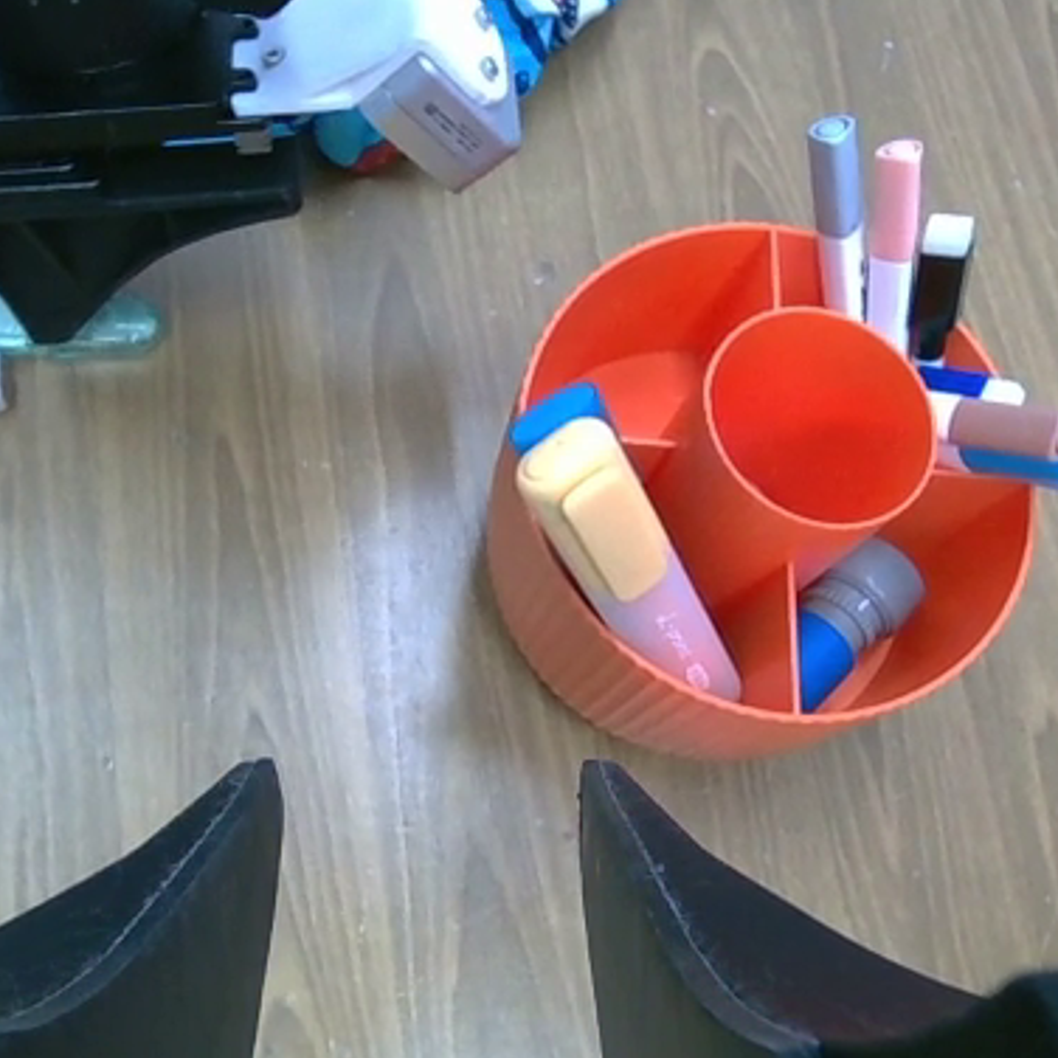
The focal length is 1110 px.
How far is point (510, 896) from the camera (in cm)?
35.5
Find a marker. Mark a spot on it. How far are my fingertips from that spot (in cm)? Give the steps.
Where the fingertips would meet: at (426, 788), depth ≈ 14.9 cm
Marker: at (581, 482), depth ≈ 23.5 cm
Ahead = object depth − fingertip depth = 23.5 − 14.9 = 8.6 cm
Right of the fingertips ≈ 2.9 cm
Down from the fingertips ≈ -5.3 cm
Distance = √(ahead² + right² + down²) = √(8.6² + 2.9² + (-5.3)²) = 10.5 cm
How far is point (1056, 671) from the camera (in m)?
0.40
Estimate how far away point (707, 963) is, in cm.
8.0
